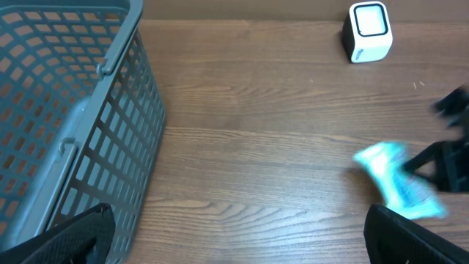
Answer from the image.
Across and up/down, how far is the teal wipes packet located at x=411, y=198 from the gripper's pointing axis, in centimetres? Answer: 28 cm to the right, 19 cm down
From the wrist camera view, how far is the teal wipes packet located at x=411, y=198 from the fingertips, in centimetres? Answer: ~40 cm
